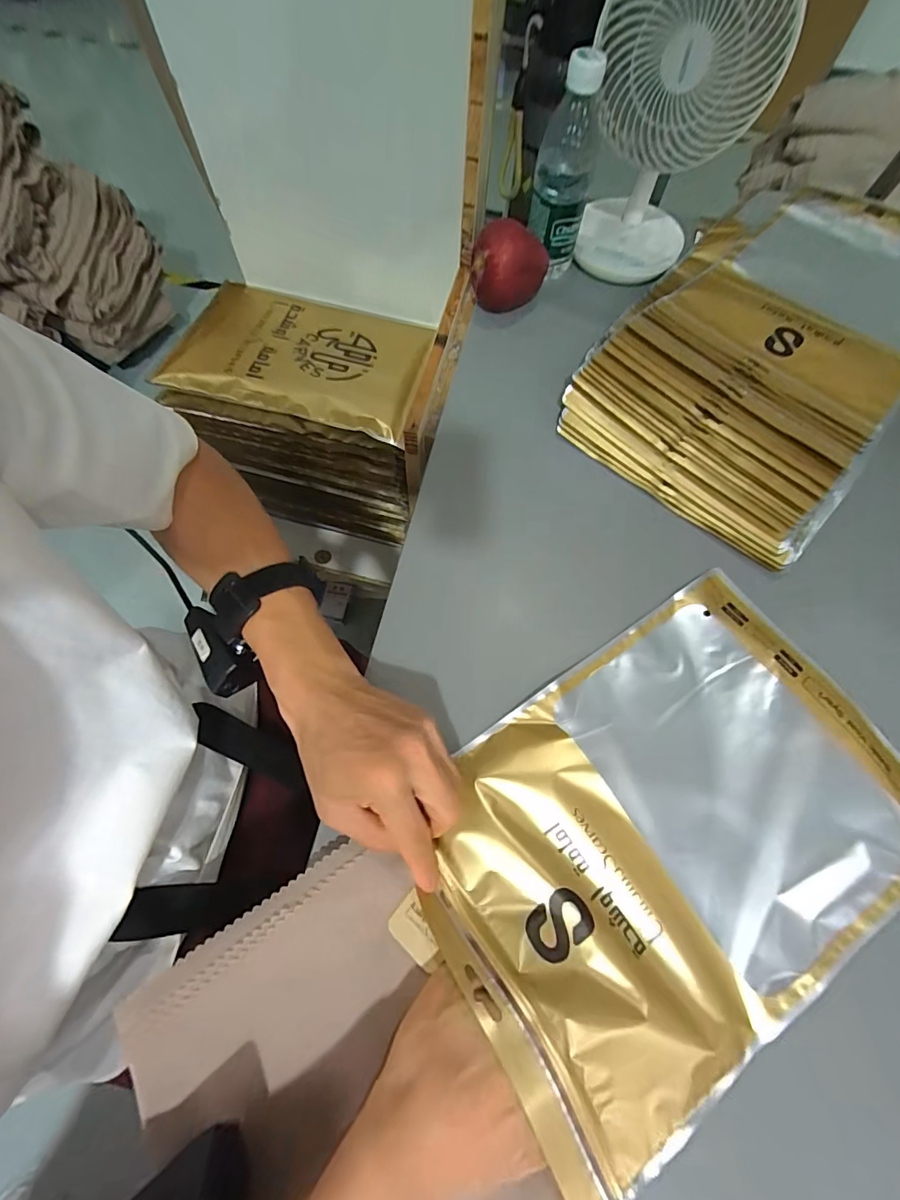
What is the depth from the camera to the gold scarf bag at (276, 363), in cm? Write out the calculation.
Edges: (184, 334), (416, 391)
Physical size across the view ≈ 32.8 cm
Size in pixels = √((416 - 184)² + (391 - 334)²) = 239 px
Focal length ≈ 460 px
Depth = focal length · physical size / size in pixels = 460 · 32.8 / 239 = 63.1 cm
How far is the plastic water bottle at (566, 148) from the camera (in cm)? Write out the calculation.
Edges: (599, 49), (547, 274)
Physical size across the view ≈ 24.7 cm
Size in pixels = √((599 - 547)² + (274 - 49)²) = 231 px
Depth = focal length · physical size / size in pixels = 460 · 24.7 / 231 = 49.2 cm
